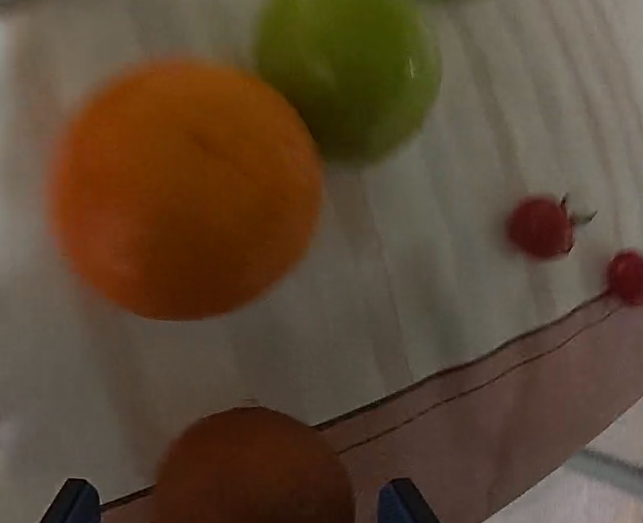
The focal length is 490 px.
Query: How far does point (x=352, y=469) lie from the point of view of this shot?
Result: 14 centimetres.
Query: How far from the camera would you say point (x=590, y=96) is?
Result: 20 centimetres.
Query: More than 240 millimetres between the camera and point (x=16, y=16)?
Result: No.
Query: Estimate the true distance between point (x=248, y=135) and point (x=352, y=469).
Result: 11 centimetres.
